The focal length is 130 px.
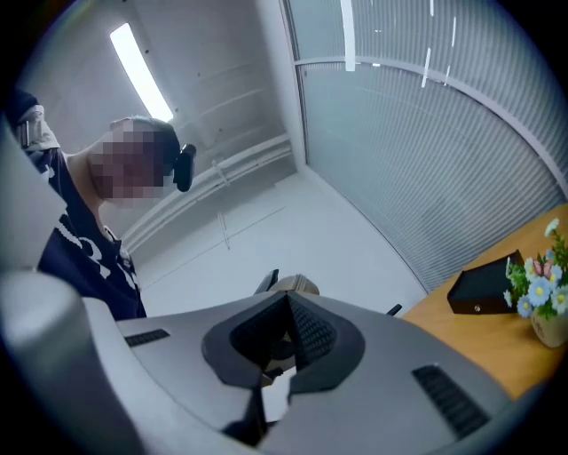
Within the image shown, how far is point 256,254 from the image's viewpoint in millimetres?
1432

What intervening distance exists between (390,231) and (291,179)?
1.47 m

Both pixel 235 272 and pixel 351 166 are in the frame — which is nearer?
pixel 351 166

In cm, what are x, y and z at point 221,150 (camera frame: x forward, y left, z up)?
(186.7, 104.3, 120.3)

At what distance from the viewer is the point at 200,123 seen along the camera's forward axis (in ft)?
5.01

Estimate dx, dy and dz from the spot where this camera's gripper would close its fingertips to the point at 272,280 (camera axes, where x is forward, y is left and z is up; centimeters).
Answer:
(10.2, 1.7, -3.6)

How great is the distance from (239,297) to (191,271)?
795 mm

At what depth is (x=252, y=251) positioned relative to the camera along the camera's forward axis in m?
1.47

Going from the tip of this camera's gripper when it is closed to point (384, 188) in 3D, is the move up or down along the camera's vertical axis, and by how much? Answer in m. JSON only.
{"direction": "up", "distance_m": 0.309}

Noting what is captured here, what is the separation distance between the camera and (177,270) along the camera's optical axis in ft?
4.94

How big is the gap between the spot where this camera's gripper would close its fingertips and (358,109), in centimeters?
102.5

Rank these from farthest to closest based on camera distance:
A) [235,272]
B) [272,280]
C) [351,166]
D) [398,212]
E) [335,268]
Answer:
[235,272]
[335,268]
[351,166]
[398,212]
[272,280]

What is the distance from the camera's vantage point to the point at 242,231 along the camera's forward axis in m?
1.63

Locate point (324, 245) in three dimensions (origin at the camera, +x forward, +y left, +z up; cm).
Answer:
(132.6, -38.5, -20.4)

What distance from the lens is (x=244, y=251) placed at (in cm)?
147.8

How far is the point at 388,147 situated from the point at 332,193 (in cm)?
82.4

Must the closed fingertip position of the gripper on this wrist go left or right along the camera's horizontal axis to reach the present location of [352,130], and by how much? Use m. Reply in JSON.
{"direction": "right", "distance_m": 0.464}

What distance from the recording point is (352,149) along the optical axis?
86.6 centimetres

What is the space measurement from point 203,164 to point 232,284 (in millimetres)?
1933

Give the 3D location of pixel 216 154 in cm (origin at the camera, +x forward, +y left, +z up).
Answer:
(187.3, 113.6, 115.4)

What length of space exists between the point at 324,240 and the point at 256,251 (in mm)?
748

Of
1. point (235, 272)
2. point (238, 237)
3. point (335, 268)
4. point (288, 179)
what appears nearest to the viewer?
point (335, 268)

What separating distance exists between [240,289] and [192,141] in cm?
238.5

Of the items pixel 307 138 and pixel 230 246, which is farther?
pixel 230 246

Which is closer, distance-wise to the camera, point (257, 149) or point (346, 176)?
point (346, 176)

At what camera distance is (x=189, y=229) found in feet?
6.05

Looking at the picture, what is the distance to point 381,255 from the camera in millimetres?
1122
